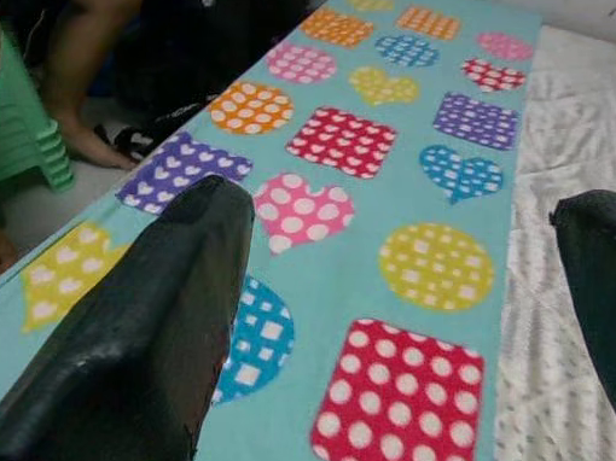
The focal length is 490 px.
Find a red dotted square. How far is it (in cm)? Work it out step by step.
Position in the image: (396, 418)
Edge pixels: (329, 385), (477, 430)
Apparent size = sqrt((477 - 329)**2 + (430 - 385)**2) = 155 px
Real size ~ 13.4 cm
Distance from the camera = focal length * real size / apparent size = 490 * 13.4 / 155 = 42.4 cm
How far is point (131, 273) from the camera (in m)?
0.064
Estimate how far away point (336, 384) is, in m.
0.437
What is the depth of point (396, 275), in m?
0.546
